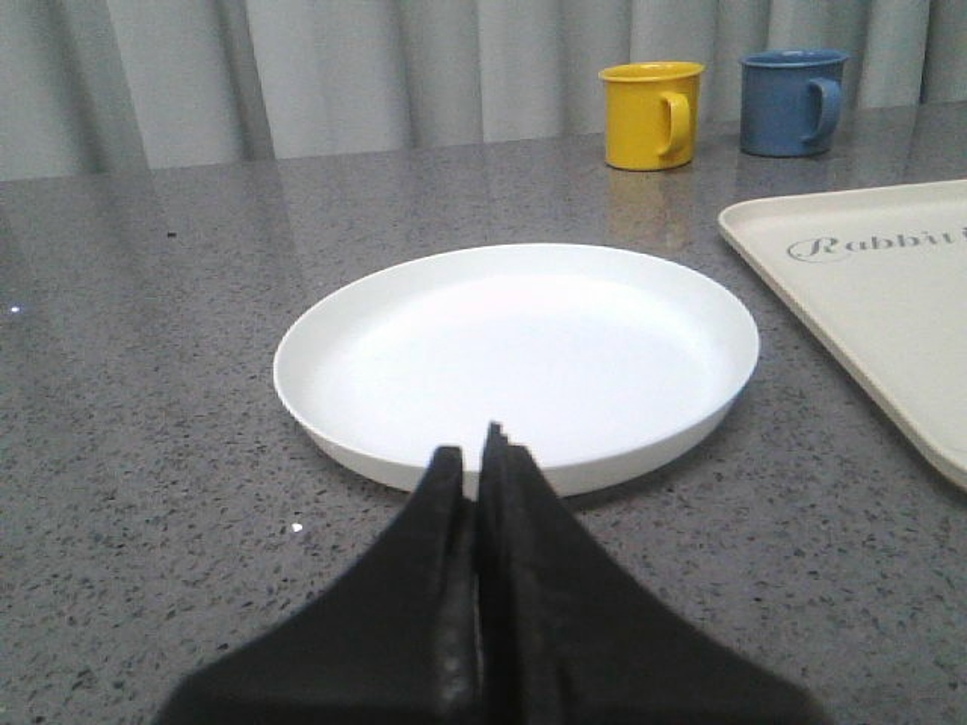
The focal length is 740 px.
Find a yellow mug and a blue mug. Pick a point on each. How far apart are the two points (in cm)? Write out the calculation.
Yellow mug: at (653, 114), depth ≈ 53.6 cm
Blue mug: at (792, 101), depth ≈ 53.9 cm
Gap in the image plane ≈ 10.1 cm
Depth gap = 53.9 - 53.6 = 0.3 cm
Distance = √(gap in the image plane² + depth gap²) = √(10.1² + 0.3²) = 10.1 cm
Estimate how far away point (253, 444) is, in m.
0.27
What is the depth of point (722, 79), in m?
0.69
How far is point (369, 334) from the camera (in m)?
0.33
